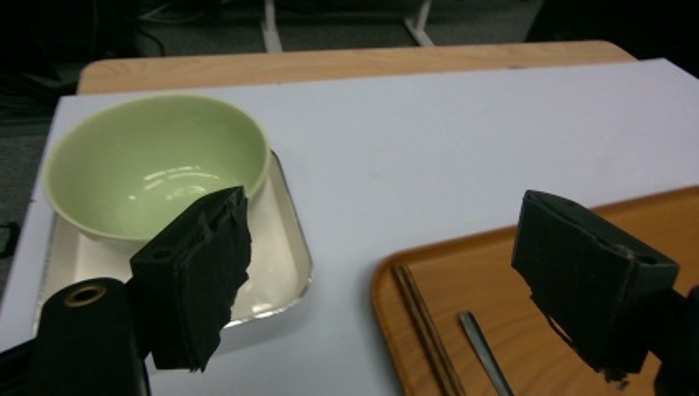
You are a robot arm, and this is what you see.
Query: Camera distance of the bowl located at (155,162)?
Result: Approximately 25.6 cm.
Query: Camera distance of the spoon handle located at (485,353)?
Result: Approximately 22.0 cm.
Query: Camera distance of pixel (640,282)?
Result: Approximately 6.3 cm.
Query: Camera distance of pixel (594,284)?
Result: Approximately 7.1 cm.
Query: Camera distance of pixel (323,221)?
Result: Approximately 27.3 cm.
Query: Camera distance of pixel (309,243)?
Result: Approximately 25.9 cm.
